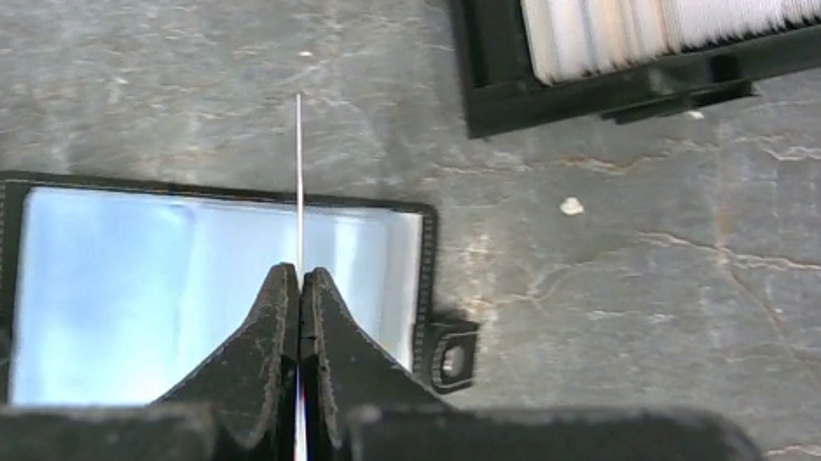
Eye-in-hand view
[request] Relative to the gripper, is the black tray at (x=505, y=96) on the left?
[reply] No.
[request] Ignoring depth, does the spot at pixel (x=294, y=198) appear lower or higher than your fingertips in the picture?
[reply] Higher.
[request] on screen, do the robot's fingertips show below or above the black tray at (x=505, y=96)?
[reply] Below.
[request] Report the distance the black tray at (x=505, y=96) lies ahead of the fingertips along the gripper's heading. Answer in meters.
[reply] ~0.077 m.
